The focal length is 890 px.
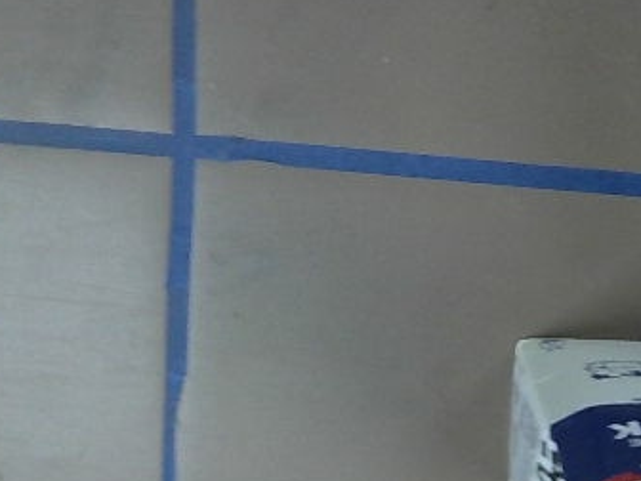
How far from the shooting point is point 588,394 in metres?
0.292

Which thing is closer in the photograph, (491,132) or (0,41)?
(491,132)

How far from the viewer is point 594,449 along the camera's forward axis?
0.821 ft

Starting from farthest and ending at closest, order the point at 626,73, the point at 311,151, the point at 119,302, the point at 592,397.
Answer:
the point at 119,302 → the point at 311,151 → the point at 626,73 → the point at 592,397

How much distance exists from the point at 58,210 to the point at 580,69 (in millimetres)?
232

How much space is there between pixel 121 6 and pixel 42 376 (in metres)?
0.168

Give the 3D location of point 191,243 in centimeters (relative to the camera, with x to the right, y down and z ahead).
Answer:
(-5.6, 0.2, 39.9)

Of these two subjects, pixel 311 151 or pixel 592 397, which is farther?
pixel 311 151

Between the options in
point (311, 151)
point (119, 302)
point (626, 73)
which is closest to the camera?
point (626, 73)

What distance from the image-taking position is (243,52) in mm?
381

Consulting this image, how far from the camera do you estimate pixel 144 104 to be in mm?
392

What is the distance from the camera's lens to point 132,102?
39.2 centimetres

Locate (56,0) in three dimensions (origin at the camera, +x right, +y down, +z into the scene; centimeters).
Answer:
(-10.7, -9.8, 39.0)

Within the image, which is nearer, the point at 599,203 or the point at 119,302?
the point at 599,203

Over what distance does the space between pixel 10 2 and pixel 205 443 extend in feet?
0.676

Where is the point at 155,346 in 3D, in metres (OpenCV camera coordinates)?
(-0.074, 0.048, 0.410)

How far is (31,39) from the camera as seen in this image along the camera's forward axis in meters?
0.394

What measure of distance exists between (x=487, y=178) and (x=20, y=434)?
246 mm

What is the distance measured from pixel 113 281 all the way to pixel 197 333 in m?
0.043

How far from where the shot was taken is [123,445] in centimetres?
42.1

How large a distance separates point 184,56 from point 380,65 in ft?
0.268

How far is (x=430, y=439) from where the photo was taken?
399 mm

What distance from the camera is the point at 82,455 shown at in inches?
16.75
